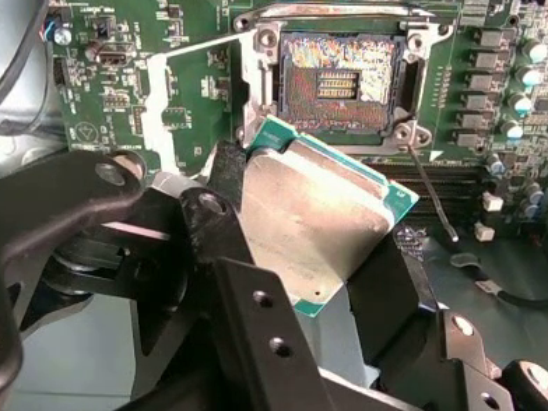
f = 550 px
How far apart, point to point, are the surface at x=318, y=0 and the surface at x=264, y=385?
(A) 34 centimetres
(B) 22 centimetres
(B)
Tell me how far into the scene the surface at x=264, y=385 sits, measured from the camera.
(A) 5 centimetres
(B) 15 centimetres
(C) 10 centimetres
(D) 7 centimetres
(D)
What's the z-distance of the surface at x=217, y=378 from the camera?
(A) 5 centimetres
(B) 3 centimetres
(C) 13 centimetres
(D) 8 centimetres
(D)
